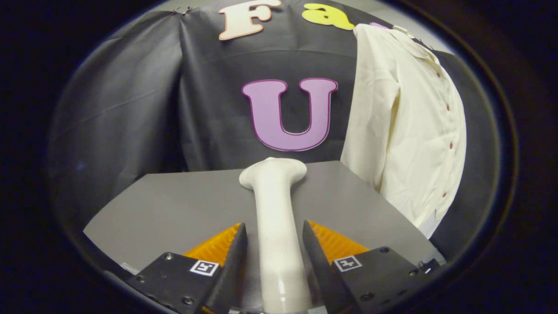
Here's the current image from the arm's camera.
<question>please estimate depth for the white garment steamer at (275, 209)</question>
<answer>14.4 cm</answer>
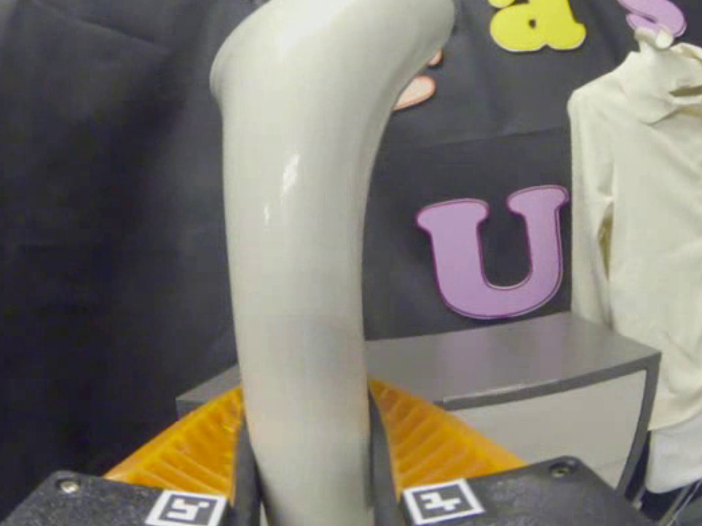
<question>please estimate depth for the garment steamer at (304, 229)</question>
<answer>10.2 cm</answer>
